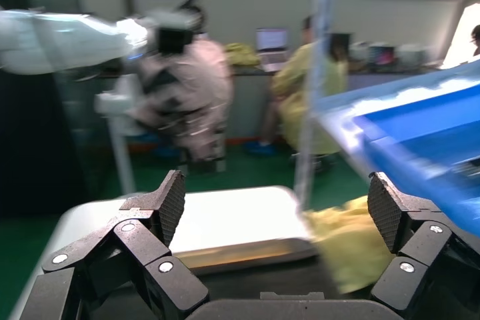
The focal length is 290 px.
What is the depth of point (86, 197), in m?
1.844
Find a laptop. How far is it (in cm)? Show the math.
Pixel: (272, 38)
Endpoints: (272, 28), (272, 71)
Apparent size = 71 - 28 = 43 px
Real size ~ 38.5 cm
Distance from the camera = focal length * real size / apparent size = 290 * 38.5 / 43 = 259.7 cm
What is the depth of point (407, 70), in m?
2.937
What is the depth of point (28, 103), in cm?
147.5
